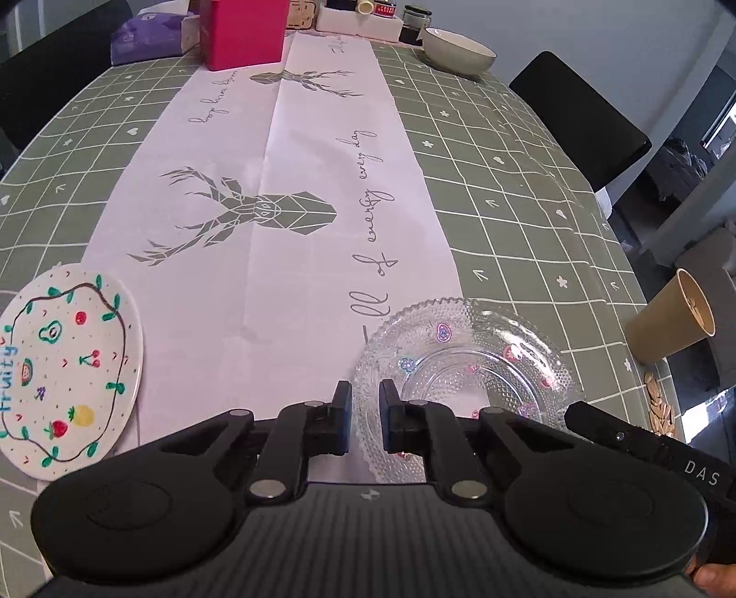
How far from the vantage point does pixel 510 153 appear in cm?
40.0

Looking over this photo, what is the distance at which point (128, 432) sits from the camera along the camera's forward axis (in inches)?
5.92

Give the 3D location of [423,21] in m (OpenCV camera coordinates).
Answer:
(0.123, -0.644, 0.568)

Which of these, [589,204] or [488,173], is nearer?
[488,173]

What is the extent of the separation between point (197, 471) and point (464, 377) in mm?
169

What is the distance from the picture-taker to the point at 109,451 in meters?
0.133

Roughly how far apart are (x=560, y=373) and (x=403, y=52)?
658mm

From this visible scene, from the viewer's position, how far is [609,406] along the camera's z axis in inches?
9.08

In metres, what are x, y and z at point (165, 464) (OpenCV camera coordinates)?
(-0.045, 0.035, 0.060)

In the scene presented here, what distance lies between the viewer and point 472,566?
0.130 feet

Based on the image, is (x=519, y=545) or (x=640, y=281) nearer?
(x=519, y=545)

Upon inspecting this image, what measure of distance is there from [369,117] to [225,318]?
0.296 m

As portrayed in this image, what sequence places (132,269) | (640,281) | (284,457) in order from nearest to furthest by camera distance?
(284,457)
(132,269)
(640,281)

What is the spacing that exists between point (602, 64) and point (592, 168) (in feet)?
2.222

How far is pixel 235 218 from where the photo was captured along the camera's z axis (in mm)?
242

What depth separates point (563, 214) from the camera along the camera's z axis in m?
0.352

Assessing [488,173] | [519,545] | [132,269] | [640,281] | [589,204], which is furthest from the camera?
[640,281]

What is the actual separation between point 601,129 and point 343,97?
16.52 inches

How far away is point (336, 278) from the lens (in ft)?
0.766

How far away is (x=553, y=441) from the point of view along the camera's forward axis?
0.248ft

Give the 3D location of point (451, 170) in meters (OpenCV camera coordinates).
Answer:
(0.088, -0.146, 0.340)

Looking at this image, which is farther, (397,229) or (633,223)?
(633,223)

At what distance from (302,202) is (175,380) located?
166 millimetres
